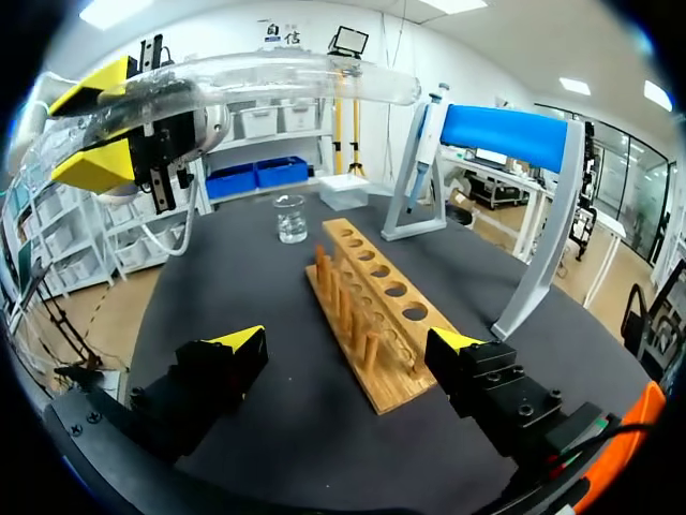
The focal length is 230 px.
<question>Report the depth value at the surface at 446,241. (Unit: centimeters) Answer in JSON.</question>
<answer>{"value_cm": 43.8}</answer>
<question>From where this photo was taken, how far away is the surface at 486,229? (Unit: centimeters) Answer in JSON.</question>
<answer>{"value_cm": 225.9}</answer>
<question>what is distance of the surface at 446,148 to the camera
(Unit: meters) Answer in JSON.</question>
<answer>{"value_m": 1.947}</answer>
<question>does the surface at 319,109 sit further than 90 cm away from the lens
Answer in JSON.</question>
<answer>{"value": true}</answer>
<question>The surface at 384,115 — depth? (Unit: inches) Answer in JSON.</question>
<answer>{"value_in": 89.8}</answer>
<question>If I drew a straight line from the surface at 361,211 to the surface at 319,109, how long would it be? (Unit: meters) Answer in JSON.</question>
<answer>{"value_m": 1.839}</answer>
